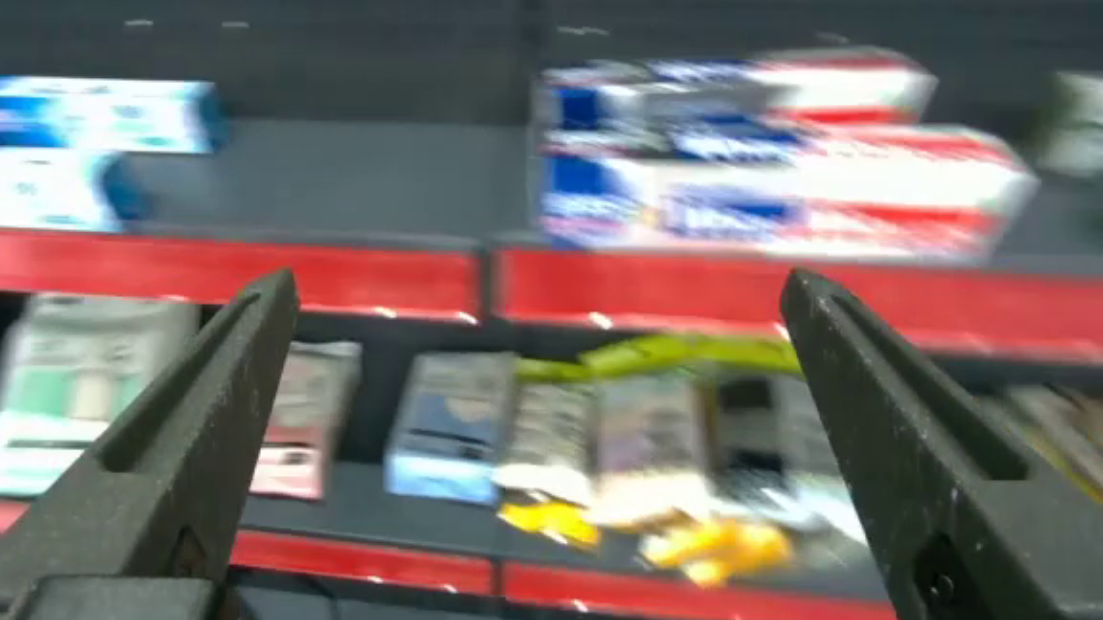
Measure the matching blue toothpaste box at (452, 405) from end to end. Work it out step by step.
Actual size ≈ 17.4 cm
Opposite edges: (440, 499), (459, 354)
Size in the image = √((459 - 440)² + (499 - 354)²) = 146 px
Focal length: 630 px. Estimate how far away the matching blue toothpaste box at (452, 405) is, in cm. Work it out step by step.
Depth = focal length · actual size / size in the image = 630 · 17.4 / 146 = 75.1 cm
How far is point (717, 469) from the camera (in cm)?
60.8
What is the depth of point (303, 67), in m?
0.541
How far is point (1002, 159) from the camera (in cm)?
29.5
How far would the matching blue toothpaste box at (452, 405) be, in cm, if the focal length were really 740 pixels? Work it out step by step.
Depth = focal length · actual size / size in the image = 740 · 17.4 / 146 = 88.2 cm
